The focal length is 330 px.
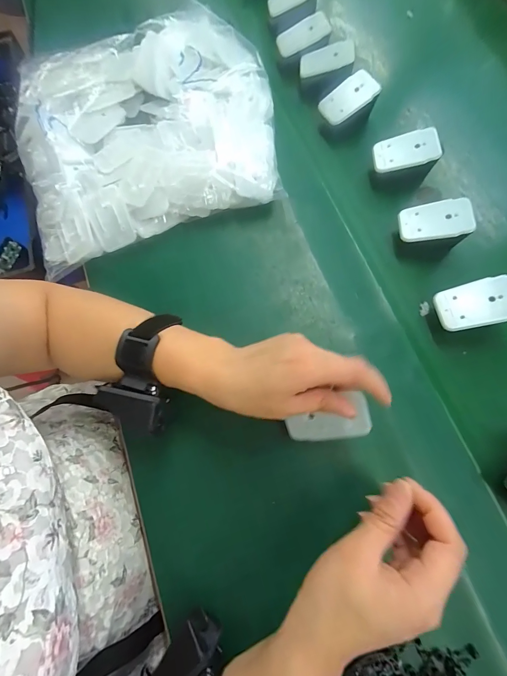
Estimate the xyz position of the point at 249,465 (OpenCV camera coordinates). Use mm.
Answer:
(-4, 123, 313)

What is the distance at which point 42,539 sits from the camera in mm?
207

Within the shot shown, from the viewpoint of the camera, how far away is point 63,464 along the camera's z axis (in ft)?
1.051

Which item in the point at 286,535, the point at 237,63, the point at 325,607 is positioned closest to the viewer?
the point at 325,607

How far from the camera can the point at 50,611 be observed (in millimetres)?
195

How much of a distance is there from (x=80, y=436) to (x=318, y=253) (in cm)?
33.5

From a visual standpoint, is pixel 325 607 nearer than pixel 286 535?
Yes

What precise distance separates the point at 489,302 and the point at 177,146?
1.187ft

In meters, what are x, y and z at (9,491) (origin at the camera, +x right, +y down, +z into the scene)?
(-0.151, 0.095, 0.201)

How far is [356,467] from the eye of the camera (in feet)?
0.976

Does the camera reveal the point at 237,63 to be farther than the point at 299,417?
Yes

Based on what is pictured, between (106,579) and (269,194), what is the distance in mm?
410

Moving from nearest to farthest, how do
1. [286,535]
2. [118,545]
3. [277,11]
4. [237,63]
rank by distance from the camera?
1. [286,535]
2. [118,545]
3. [237,63]
4. [277,11]

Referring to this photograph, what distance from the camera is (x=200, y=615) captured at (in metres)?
0.245

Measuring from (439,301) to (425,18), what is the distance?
0.685 m

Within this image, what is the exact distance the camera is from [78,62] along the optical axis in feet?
1.311

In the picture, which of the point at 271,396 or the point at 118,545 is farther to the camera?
the point at 118,545

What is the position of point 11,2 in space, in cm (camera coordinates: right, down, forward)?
(-63.5, -88.0, 85.2)

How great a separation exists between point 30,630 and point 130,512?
14.9 centimetres

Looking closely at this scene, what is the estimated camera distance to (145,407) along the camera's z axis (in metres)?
0.268

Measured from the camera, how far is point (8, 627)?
17.9cm

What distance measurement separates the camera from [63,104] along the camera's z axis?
388mm

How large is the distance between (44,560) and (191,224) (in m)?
0.327
